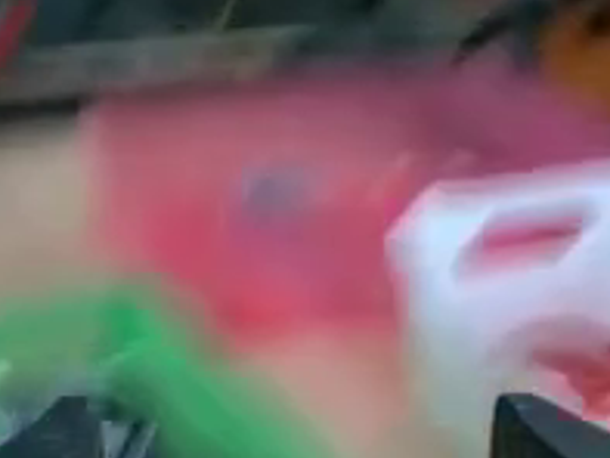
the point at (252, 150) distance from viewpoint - 24 in
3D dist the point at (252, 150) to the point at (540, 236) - 9 in
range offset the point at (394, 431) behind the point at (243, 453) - 3 in
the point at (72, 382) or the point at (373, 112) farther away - The point at (373, 112)
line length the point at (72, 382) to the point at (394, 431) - 5 in
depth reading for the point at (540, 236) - 16 in
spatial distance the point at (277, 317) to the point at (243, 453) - 6 in
